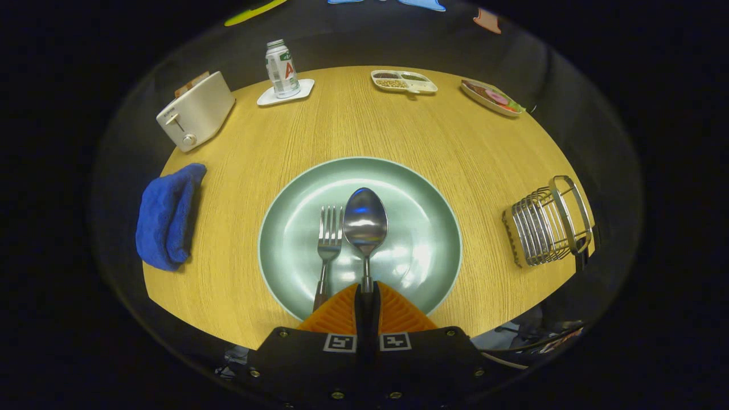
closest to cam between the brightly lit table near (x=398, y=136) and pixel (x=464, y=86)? brightly lit table near (x=398, y=136)
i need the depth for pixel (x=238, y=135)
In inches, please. 10.1
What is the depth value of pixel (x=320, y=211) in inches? 7.4
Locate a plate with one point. (x=421, y=251)
